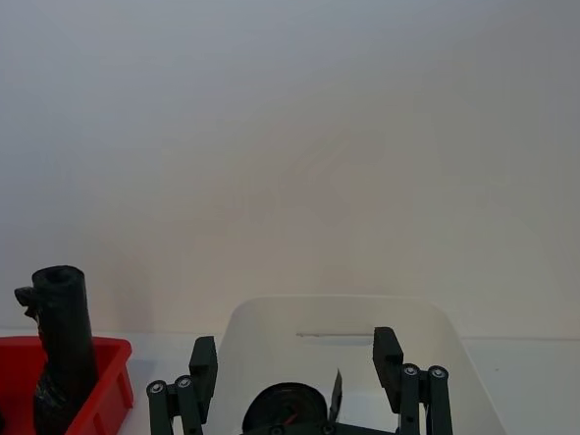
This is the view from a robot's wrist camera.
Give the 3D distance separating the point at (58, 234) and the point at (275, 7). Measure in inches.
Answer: 13.9 in
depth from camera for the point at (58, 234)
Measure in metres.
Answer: 0.455 m
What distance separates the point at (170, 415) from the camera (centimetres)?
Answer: 13.5 cm
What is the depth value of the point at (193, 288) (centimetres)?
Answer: 47.6 cm
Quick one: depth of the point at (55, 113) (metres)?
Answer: 0.391 m
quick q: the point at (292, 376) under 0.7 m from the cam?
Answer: Yes
